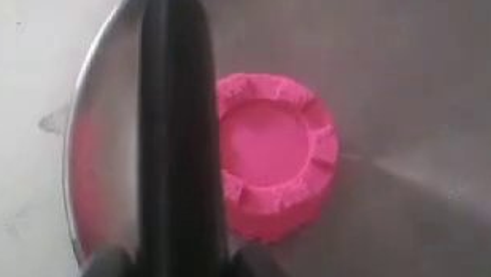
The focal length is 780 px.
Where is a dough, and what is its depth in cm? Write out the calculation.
Location: (272, 155)
Opposite edges: (277, 75), (282, 237)
Size in pixels = √((282 − 277)² + (237 − 75)²) = 162 px
Real size ≈ 7.1 cm
Depth = focal length × real size ÷ size in pixels = 780 × 7.1 ÷ 162 = 34.2 cm
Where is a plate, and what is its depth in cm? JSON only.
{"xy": [487, 191], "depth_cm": 34.6}
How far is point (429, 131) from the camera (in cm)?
35.9
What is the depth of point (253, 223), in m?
0.325
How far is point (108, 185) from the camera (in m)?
0.356
